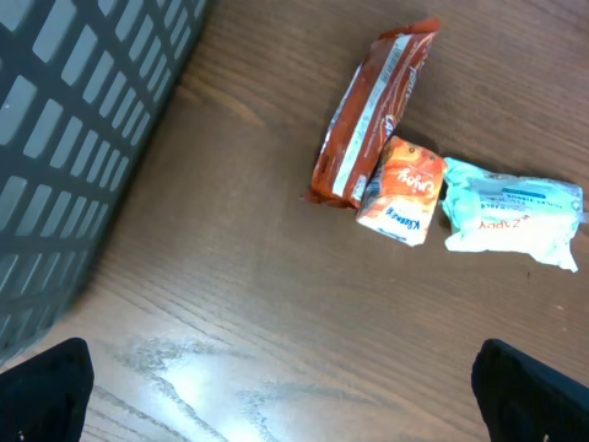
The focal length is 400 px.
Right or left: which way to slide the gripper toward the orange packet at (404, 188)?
right
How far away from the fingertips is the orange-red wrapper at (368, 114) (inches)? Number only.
10
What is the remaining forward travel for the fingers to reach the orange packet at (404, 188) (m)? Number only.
0.21
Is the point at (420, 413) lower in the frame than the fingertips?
yes
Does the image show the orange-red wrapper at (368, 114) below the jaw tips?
no
